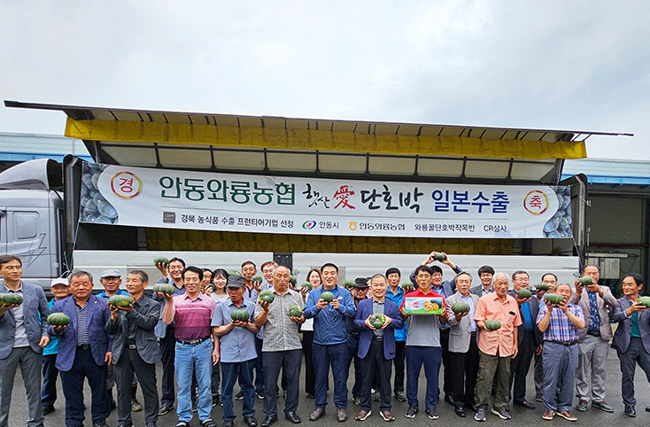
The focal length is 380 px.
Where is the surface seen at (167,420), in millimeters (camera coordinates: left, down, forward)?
(1737, 2305, 4307)

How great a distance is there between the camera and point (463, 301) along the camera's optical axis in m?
4.29

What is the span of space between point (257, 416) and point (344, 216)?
165 inches

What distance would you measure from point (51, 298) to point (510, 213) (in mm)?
8809

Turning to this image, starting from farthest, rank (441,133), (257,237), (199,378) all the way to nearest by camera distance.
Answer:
(257,237) > (441,133) > (199,378)

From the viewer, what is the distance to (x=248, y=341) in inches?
164

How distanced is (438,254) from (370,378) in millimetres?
1877

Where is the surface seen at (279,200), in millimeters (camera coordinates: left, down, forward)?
(889, -251, 7621)

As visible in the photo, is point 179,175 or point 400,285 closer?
point 400,285

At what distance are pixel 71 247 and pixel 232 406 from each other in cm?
469

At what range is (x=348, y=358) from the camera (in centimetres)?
439

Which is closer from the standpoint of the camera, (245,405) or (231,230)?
(245,405)

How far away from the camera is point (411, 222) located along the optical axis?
7.71 metres

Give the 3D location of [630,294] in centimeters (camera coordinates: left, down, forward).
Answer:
(-369, 98, 427)

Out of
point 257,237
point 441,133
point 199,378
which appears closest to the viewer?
point 199,378

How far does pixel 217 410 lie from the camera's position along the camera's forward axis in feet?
14.9

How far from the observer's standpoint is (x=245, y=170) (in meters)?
8.07

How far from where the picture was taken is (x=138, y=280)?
13.1ft

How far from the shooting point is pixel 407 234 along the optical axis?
25.2 feet

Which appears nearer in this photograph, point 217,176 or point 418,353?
point 418,353

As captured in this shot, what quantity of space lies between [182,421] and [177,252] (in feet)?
11.1

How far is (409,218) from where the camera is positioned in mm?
7725

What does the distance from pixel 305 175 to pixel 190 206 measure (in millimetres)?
2320
